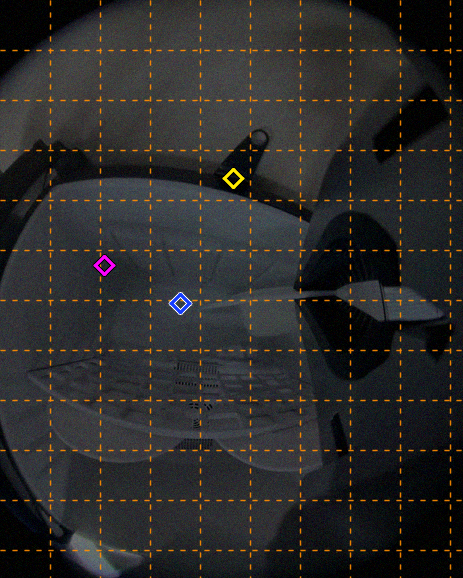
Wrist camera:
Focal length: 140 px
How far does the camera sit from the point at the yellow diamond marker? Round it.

Roughly 10 cm.

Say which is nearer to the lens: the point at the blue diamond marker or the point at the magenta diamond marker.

The point at the magenta diamond marker.

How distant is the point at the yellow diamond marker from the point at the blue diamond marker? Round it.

Roughly 23 cm.

